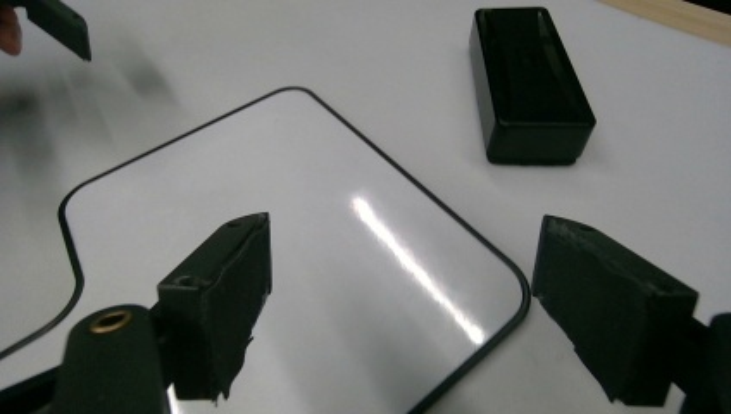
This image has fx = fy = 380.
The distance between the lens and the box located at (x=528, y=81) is 20.8 cm.
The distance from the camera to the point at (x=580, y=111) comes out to 19.1 cm.
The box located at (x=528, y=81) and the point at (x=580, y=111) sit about 3.3 cm from each other.
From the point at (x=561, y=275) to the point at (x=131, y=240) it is 19.5 cm.
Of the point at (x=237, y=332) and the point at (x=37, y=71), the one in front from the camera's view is the point at (x=237, y=332).
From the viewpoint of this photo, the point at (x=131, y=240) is 19.1 cm away.
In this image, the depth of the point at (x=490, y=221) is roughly 18.6 cm.
